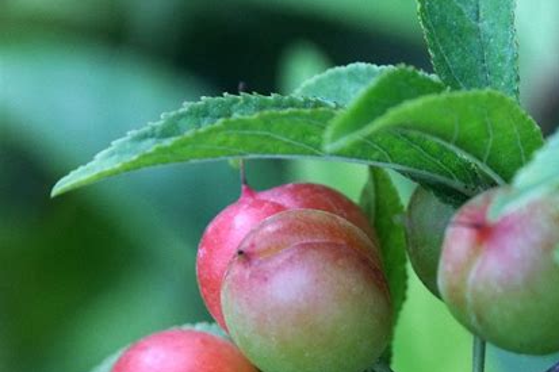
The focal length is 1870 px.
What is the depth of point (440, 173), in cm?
30.1
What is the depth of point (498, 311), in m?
0.278
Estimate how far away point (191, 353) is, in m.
0.347
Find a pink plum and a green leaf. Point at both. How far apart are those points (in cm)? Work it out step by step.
Pink plum: at (307, 299), depth: about 30.2 cm
Green leaf: at (213, 135), depth: about 28.1 cm
Difference across the image: about 2.9 cm
Depth difference = 30.2 - 28.1 = 2.1 cm
Distance = sqrt(difference across the image^2 + depth difference^2) = sqrt(2.9^2 + 2.1^2) = 3.6 cm
